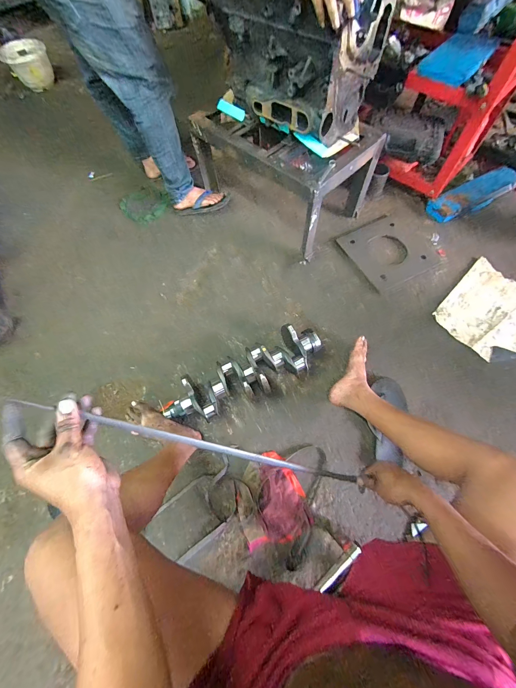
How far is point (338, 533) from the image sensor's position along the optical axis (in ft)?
2.440

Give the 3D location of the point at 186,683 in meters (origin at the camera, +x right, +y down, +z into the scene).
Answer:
(-0.083, 0.394, 0.318)

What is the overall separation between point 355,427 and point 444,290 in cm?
66.2

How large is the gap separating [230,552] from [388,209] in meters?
1.452

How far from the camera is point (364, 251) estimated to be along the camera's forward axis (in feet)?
3.762

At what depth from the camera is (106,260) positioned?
1220 millimetres

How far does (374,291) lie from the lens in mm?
1072

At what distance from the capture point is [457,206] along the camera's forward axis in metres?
1.218

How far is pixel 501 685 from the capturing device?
325 mm

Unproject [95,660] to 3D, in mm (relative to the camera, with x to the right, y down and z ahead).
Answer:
(-138, 270, 233)

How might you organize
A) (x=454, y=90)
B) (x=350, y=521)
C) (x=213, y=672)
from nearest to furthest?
(x=213, y=672) < (x=350, y=521) < (x=454, y=90)

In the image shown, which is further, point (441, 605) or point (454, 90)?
point (454, 90)

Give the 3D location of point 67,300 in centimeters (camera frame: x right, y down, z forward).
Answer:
(-77.5, -17.7, 111.6)

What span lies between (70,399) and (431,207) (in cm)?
151.9

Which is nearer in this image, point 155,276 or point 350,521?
point 350,521

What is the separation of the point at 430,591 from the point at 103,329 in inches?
44.81

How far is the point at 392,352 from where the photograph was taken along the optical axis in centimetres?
98.2

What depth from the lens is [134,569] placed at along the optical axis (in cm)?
28.1

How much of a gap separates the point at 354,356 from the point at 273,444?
381 millimetres

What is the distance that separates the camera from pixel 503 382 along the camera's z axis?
0.925m

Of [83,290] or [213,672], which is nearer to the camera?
[213,672]

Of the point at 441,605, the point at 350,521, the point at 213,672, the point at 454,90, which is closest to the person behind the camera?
the point at 213,672

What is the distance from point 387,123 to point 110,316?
4.595 ft
